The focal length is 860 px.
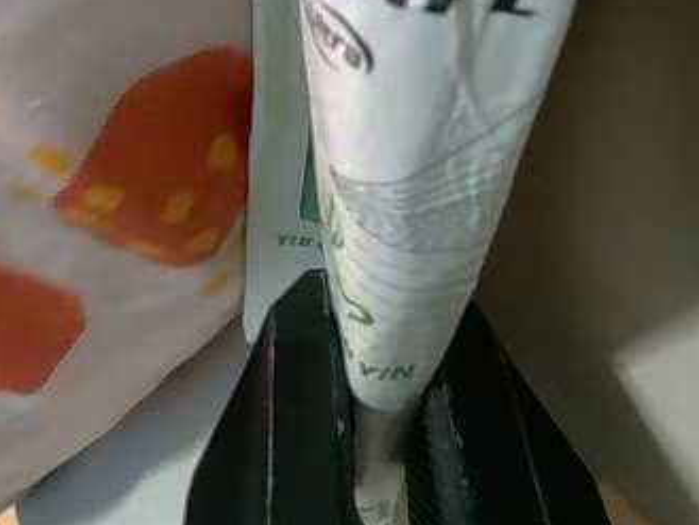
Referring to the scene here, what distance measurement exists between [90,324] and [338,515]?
0.047 m

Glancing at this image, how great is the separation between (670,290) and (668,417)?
1.4cm

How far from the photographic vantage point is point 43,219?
8.6cm

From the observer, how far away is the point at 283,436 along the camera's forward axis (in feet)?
0.234

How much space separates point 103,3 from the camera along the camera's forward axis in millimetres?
69

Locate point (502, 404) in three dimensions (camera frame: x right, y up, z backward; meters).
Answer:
(0.013, -0.012, -0.075)

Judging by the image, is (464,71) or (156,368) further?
(156,368)

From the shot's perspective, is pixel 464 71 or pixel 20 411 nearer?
pixel 464 71

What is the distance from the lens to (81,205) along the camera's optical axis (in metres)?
0.086

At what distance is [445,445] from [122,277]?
43 mm

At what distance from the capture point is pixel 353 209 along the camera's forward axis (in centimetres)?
6.1

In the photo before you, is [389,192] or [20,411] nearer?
[389,192]

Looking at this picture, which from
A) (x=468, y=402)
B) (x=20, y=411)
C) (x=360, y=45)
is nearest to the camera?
(x=360, y=45)

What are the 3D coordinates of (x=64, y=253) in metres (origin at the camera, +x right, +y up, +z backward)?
(-0.031, 0.001, -0.091)

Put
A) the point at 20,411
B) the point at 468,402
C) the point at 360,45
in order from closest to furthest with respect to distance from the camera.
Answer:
the point at 360,45, the point at 468,402, the point at 20,411

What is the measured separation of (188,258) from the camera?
97 mm

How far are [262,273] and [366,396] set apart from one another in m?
0.021

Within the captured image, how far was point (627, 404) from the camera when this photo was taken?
98mm

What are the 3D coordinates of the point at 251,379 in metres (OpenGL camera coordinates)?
(-0.009, -0.010, -0.076)

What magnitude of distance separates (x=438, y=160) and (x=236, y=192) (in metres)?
0.038

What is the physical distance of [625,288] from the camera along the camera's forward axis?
95mm

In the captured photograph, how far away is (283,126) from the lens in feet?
0.261
